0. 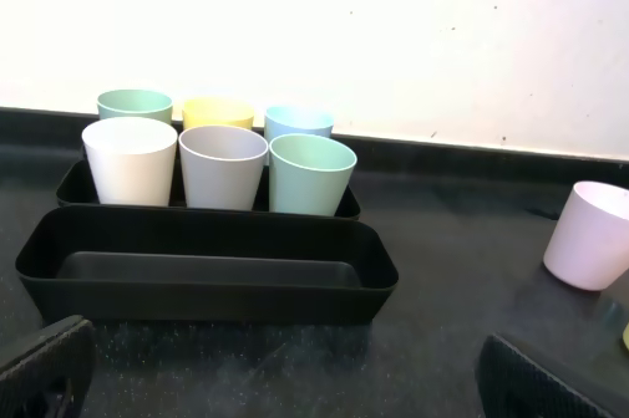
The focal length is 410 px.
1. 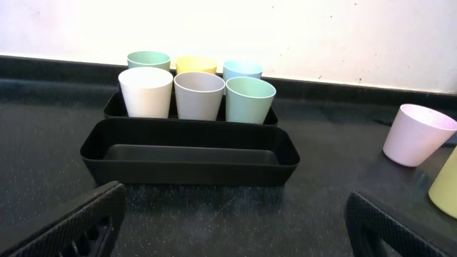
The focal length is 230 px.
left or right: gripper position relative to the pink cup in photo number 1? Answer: left
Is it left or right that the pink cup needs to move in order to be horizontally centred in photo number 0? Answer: left
